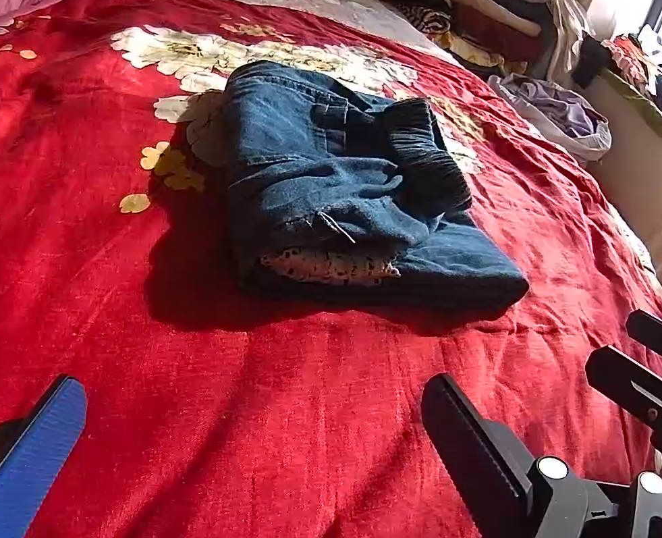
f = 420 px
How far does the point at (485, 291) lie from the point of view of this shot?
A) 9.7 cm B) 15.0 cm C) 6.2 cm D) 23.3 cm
D

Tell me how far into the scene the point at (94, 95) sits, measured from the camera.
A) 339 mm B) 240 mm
B

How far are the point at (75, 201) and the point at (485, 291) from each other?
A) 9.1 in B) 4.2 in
A

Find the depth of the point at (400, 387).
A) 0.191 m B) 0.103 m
A

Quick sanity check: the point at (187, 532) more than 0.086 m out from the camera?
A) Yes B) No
A

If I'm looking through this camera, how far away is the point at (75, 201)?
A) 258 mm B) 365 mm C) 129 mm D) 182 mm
D

